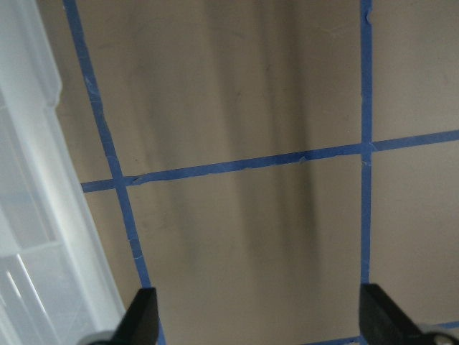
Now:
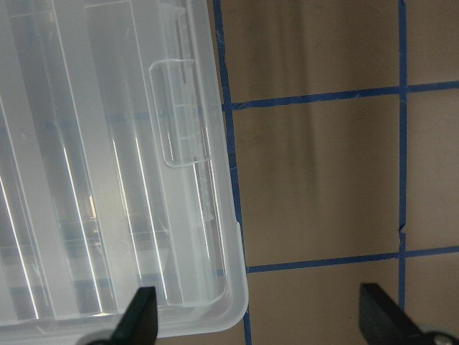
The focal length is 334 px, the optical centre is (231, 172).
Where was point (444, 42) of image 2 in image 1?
[428, 80]
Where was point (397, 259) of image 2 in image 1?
[357, 343]
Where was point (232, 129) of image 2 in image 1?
[130, 210]
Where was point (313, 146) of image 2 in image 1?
[244, 226]
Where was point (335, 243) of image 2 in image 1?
[279, 331]
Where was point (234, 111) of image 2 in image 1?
[128, 187]
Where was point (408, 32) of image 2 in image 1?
[375, 67]
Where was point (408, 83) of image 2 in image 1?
[374, 139]
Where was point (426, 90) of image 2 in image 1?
[399, 147]
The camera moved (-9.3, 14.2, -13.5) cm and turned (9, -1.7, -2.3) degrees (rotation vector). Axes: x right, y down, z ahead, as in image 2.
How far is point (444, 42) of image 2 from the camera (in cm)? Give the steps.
Match in image 1: (428, 80)
Lens distortion: small
With the camera's turn undone = (428, 80) rotated by (-9, 1.7, 2.3) degrees = (438, 141)
Shift in y = 141 - 42 = 99 px
Pixels from centre = 141 - 172 = -31 px
Depth = (focal length · move down - pixels from centre · move ahead) / shift = (334 · 14.2 - (-31) · (-13.5)) / 99 = (4742.8 - 418.5) / 99 = 4324.3 / 99 = 43.7 cm
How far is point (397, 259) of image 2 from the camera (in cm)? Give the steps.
Match in image 1: (357, 343)
Lens distortion: small
With the camera's turn undone = (357, 343) rotated by (-9, 1.7, 2.3) degrees = (373, 424)
Shift in y = 424 - 259 = 165 px
Pixels from centre = 424 - 172 = 252 px
Depth = (focal length · move down - pixels from centre · move ahead) / shift = (334 · 14.2 - 252 · (-13.5)) / 165 = (4742.8 - (-3402)) / 165 = 8144.8 / 165 = 49.4 cm
